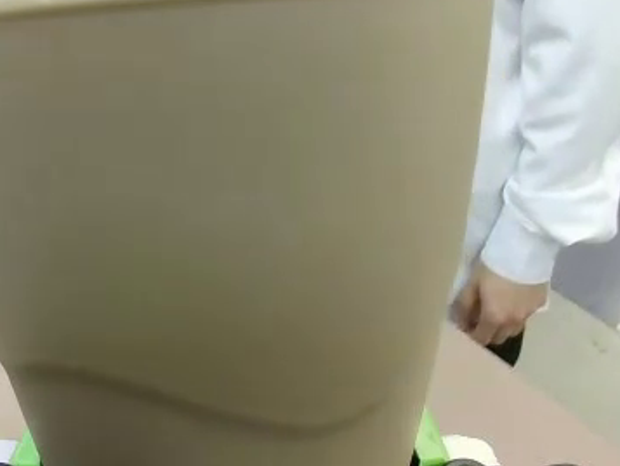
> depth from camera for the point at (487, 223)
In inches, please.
Estimated at 24.0 inches.
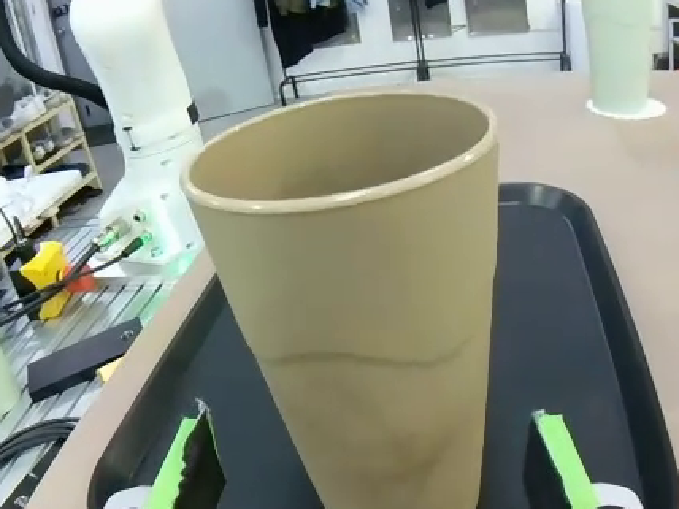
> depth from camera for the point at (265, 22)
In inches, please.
Estimated at 141.7 inches.
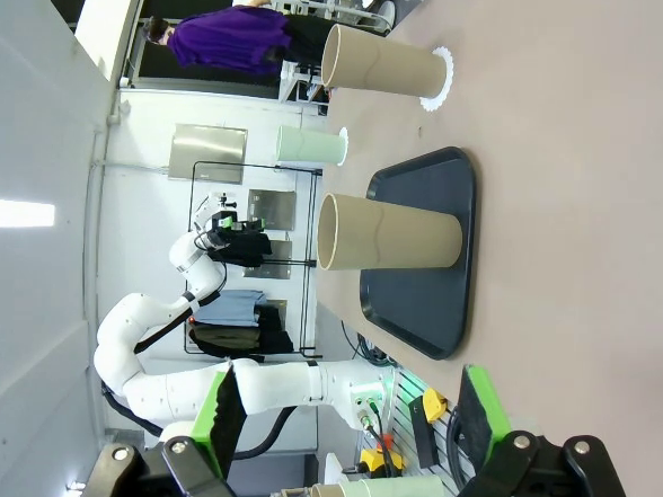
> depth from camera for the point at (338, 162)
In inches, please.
Estimated at 39.2 inches.
